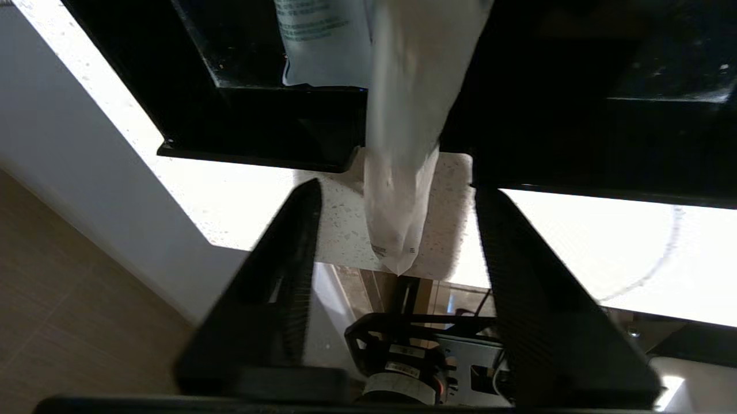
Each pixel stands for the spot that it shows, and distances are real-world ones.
Query: How far is it from the spot at x=344, y=61 over to the spot at x=76, y=341? Roughly is fine.
Result: 1.49 meters
Query: Between the spot at x=61, y=186 and the spot at x=682, y=363, what's closest to the camera?
Result: The spot at x=682, y=363
Query: quick q: the spot at x=344, y=61 farther from cam than the spot at x=201, y=215? Answer yes or no.
Result: No
Query: Distance of the spot at x=21, y=365 from the lens? Roughly is fine.
Result: 1.08 meters
Query: closer to camera: the spot at x=76, y=341 or the spot at x=459, y=165?
Result: The spot at x=459, y=165
Query: What's the straight distance from the spot at x=21, y=365 over to the spot at x=61, y=186? Roughly is fine.
Result: 0.58 meters
Query: How much is the distance from the spot at x=459, y=165 to the spot at x=682, y=363? Roughly is fine.
Result: 0.33 meters
